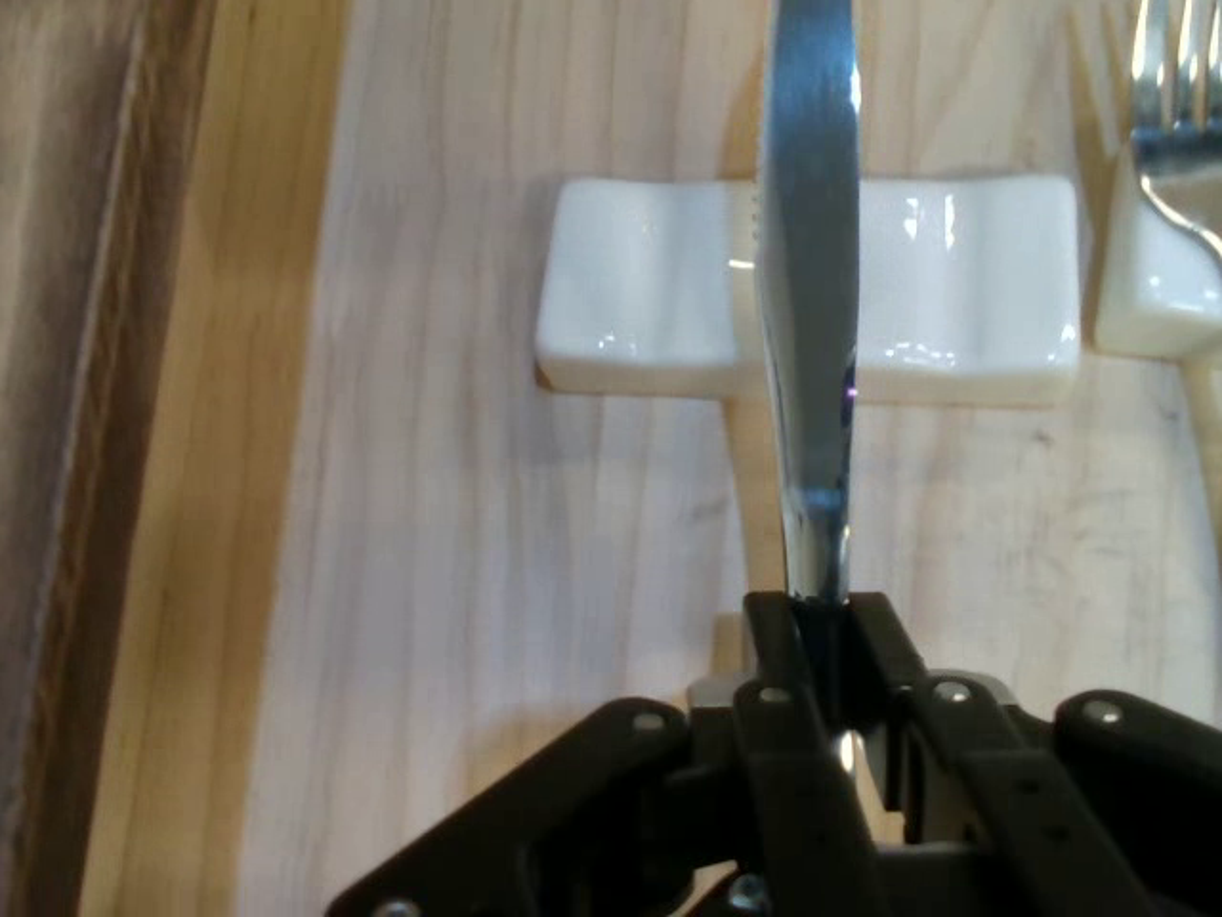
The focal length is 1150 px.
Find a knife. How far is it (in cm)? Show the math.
Position in the image: (808, 289)
Opposite edges: (760, 300), (857, 302)
Apparent size = √((857 - 760)² + (302 - 300)²) = 97 px
Physical size ≈ 1.4 cm
Depth = focal length · physical size / apparent size = 1150 · 1.4 / 97 = 16.6 cm
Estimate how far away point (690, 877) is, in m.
0.134
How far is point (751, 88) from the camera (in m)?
0.270
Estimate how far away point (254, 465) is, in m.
0.266
